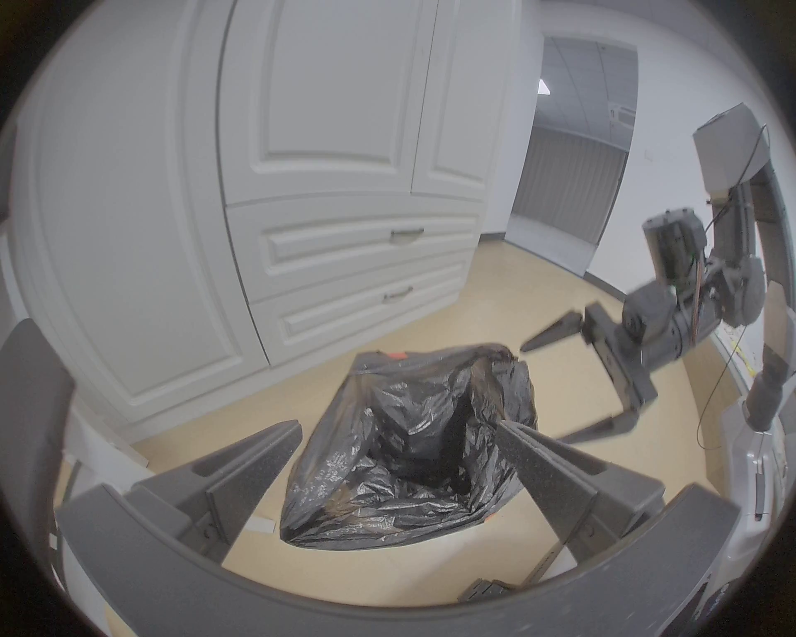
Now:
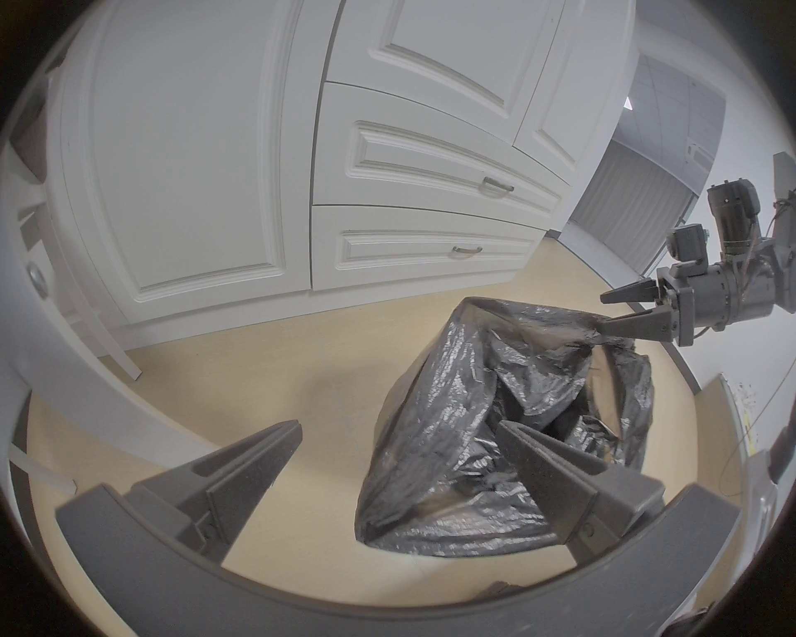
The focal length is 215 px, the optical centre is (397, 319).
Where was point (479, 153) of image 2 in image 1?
[378, 214]
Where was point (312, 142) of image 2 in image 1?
[233, 258]
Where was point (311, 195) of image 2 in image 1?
[246, 297]
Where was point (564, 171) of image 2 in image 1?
[474, 192]
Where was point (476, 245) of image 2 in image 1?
[406, 286]
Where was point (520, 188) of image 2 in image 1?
[431, 225]
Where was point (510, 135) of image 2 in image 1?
[404, 187]
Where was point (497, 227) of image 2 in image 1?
[421, 264]
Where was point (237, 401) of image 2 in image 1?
hidden
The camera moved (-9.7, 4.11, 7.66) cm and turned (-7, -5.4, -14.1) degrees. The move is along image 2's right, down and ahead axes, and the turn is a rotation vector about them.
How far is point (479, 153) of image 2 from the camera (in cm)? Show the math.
Same point in image 1: (378, 214)
Lens distortion: too large to triangulate
Depth by eye ≈ 34.4 cm
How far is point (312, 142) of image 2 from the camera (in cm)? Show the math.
Same point in image 1: (233, 258)
Lens distortion: too large to triangulate
Depth by eye ≈ 23.6 cm
